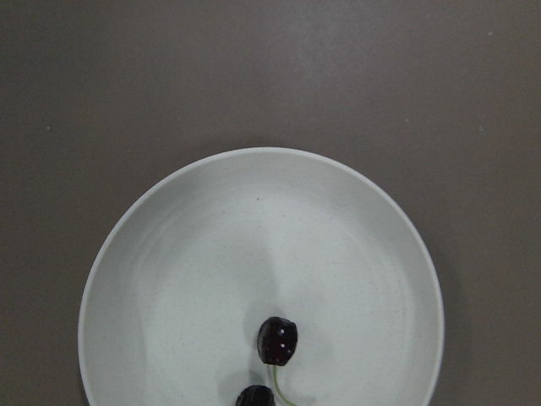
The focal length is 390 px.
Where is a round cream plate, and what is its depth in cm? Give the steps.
Pixel: (211, 254)
Edges: (88, 277), (436, 277)
Size in the image = 436 − 88 = 348 px
Real size ≈ 19.1 cm
Depth = focal length × real size / size in the image = 390 × 19.1 / 348 = 21.4 cm
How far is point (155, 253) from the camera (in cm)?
23.2
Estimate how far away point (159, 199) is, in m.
0.22
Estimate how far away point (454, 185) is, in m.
0.26
